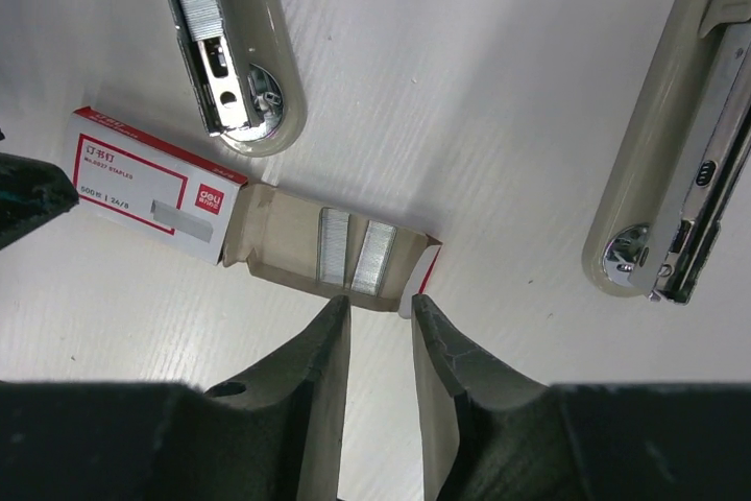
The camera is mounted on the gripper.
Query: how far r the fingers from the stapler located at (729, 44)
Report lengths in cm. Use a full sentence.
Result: From the end effector fingertips to the stapler located at (729, 44) it is 13.8 centimetres.
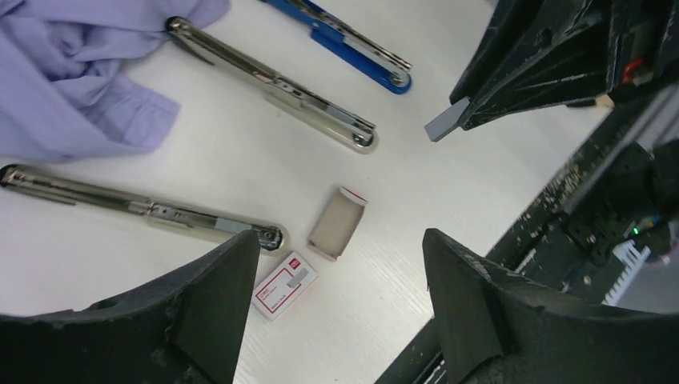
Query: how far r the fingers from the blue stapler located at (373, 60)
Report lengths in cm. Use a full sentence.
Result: From the end effector fingertips to the blue stapler located at (373, 60) it is 36.0 centimetres.
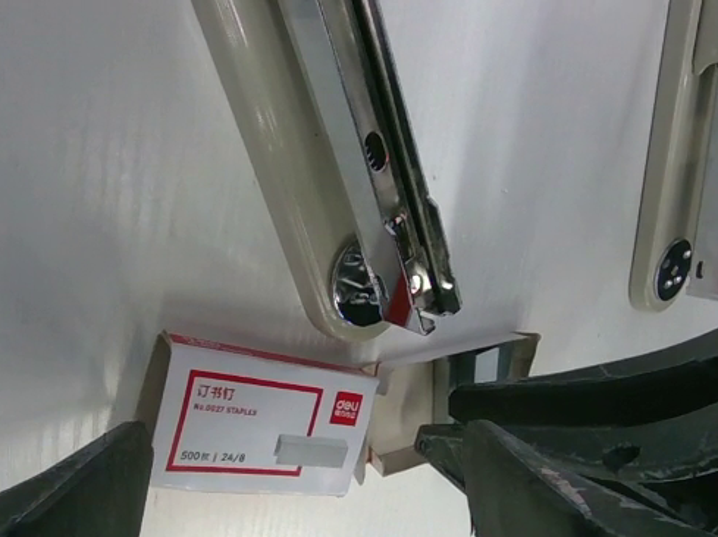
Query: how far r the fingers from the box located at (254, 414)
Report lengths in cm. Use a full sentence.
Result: From the end effector fingertips to the box located at (254, 414) it is 2.5 centimetres.
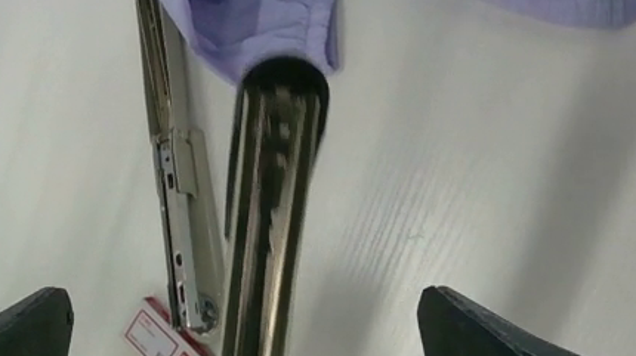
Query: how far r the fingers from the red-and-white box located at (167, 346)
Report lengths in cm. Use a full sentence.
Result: From the end effector fingertips to the red-and-white box located at (167, 346) it is 32.6 centimetres.
